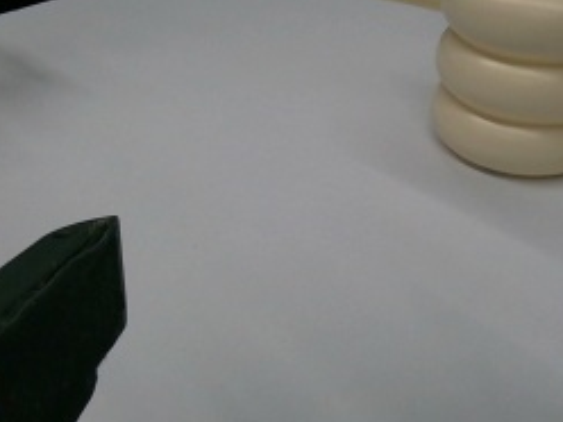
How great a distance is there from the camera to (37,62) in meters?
0.444

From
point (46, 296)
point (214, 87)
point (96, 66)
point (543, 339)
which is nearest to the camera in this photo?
point (46, 296)

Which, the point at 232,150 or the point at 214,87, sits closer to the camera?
the point at 232,150

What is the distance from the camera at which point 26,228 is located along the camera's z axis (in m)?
0.271

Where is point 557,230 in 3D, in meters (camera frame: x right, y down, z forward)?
(0.131, 0.009, 0.229)

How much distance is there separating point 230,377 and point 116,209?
12.7cm

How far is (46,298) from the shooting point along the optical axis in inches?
2.64

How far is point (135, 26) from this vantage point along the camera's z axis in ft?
1.615

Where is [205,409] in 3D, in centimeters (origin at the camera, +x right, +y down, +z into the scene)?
(-2.7, 7.2, 18.3)

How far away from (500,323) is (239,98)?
237 mm

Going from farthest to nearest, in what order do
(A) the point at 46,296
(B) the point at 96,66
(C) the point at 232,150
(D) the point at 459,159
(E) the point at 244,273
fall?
(B) the point at 96,66 > (C) the point at 232,150 > (D) the point at 459,159 > (E) the point at 244,273 > (A) the point at 46,296

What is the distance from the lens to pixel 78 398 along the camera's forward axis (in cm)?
7.5

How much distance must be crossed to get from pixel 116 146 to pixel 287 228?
0.142m

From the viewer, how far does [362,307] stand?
20.9 centimetres

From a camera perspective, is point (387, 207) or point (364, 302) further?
point (387, 207)

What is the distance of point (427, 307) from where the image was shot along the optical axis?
0.204 metres

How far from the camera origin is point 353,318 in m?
0.205

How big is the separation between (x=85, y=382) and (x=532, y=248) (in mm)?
206

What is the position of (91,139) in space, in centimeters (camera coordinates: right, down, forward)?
(-12.6, -4.8, 33.4)

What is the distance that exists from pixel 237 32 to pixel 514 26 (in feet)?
0.967

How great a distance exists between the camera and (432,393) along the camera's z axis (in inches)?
6.96

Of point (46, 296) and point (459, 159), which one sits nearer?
point (46, 296)

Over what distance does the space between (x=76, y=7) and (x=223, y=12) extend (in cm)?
18.1
